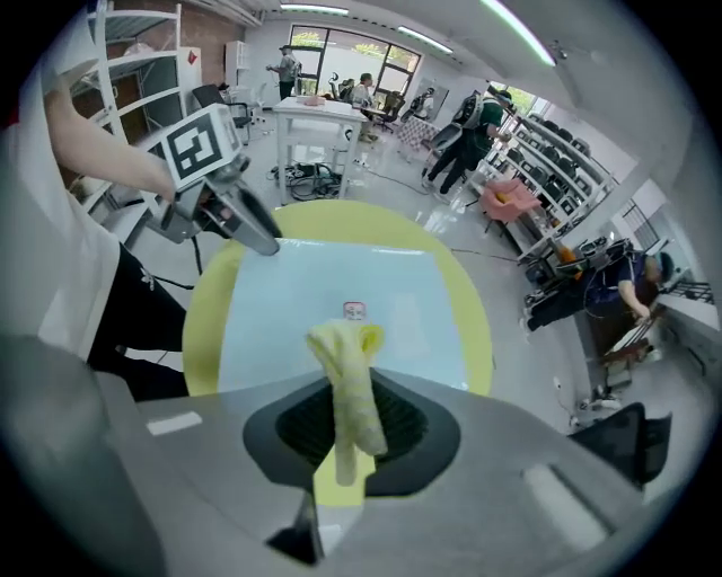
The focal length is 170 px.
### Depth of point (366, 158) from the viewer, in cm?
234.6 cm

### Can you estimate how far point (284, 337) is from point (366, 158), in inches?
118.0 in

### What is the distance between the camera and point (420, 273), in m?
0.274 m

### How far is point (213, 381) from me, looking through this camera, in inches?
6.8 in

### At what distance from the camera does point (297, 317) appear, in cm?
19.6 cm

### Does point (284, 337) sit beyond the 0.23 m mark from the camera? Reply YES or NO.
NO

